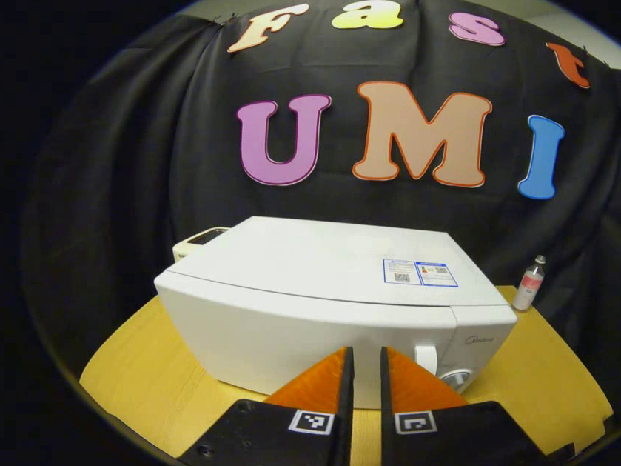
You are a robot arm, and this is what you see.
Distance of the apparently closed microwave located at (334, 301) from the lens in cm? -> 19.9 cm from the camera.
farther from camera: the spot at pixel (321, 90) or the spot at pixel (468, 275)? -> The spot at pixel (321, 90) is farther.
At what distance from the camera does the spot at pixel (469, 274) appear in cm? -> About 22.7 cm from the camera.
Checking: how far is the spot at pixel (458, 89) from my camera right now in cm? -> The spot at pixel (458, 89) sits about 41.4 cm away.
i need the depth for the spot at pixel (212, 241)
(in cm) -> Maybe 33.4 cm.
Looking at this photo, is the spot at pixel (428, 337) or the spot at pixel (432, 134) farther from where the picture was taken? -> Looks like the spot at pixel (432, 134).
